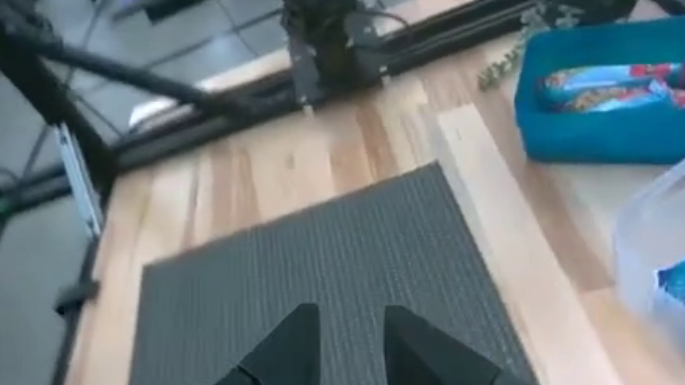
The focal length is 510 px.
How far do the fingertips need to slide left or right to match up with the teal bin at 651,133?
27.5 centimeters to the right
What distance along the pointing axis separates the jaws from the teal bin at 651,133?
32.4 centimeters
